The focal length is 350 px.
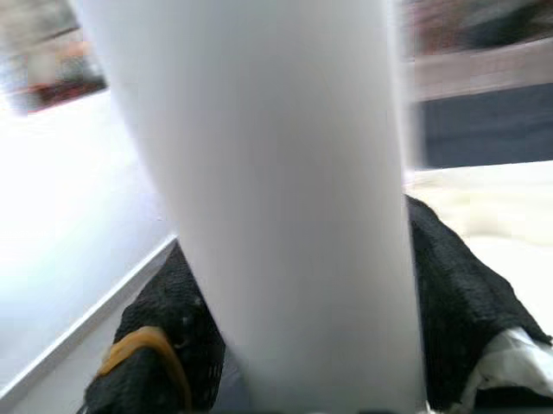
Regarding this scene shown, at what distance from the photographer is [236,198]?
0.06m

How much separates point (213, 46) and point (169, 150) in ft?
0.06

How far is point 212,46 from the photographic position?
5.1 cm

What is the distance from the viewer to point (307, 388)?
0.06m

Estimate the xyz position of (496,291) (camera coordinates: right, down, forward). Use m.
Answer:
(0.036, 0.015, 0.057)

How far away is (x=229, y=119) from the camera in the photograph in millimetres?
55

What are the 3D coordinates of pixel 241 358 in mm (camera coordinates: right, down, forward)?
(-6, 28, 61)

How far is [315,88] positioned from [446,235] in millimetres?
40

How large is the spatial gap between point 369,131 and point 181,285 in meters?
0.04

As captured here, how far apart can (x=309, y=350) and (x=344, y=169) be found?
3.1 centimetres

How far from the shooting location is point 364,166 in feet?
0.20

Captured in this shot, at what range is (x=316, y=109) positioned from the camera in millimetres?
55

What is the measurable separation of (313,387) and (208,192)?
38 mm

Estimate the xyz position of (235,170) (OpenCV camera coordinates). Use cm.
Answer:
(-0.7, -0.5, 5.9)

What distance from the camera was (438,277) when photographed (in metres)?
0.06

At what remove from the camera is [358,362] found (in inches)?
2.24

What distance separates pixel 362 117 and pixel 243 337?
42 millimetres

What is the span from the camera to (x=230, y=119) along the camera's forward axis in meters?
0.06
